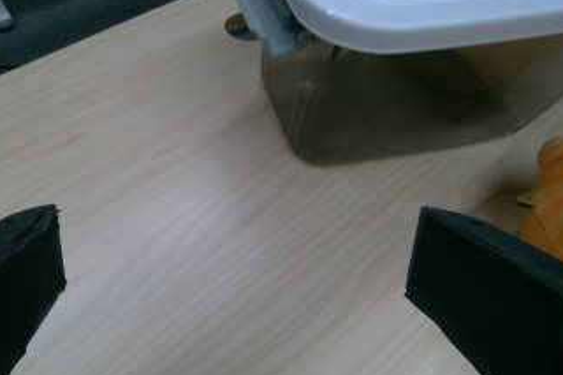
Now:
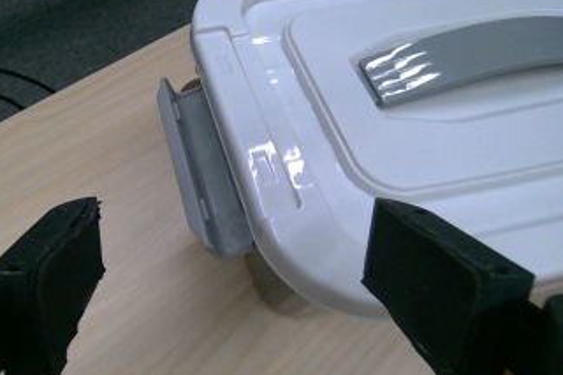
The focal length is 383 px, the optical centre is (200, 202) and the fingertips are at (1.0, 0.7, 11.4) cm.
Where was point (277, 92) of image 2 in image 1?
out of view
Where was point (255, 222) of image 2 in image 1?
[296, 1]
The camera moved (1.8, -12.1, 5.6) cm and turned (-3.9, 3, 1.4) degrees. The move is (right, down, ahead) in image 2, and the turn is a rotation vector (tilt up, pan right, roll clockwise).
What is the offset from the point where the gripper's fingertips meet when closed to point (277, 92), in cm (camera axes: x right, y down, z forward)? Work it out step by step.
Same point in image 1: out of view, so can't triangulate
Depth ≈ 15.9 cm
Right of the camera = (x - centre x) × depth / focal length = (277 - 200) × 15.9 / 383 = 3.2 cm
Down from the camera = (y - centre y) × depth / focal length = (92 - 202) × 15.9 / 383 = -4.6 cm
Offset = (right, down, depth) - fingertips = (3.2, -4.6, 15.9) - (1.0, 0.7, 11.4) = (2.2, -5.3, 4.5) cm
Between the fingers? no
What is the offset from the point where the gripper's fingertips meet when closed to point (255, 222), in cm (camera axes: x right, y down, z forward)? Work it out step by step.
Same point in image 1: (296, 1)
Lens distortion: small
With the camera's turn undone = (296, 1) rotated by (3.9, -3, -1.4) degrees = (273, -33)
Parallax in y = -33 - 222 = -255 px
Pixels from centre = -33 - 202 = -235 px
Depth = (focal length × move down - pixels from centre × move ahead) / parallax = (383 × (-12.1) - (-235) × 5.6) / (-255) = (-4634.3 - (-1316)) / (-255) = -3318.3 / (-255) = 13.0 cm
Right of the camera = (x - centre x) × depth / focal length = (255 - 200) × 13.0 / 383 = 1.9 cm
Down from the camera = (y - centre y) × depth / focal length = (222 - 202) × 13.0 / 383 = 0.7 cm
Offset = (right, down, depth) - fingertips = (1.9, 0.7, 13.0) - (1.0, 0.7, 11.4) = (0.9, 0.0, 1.6) cm
Between the fingers? no
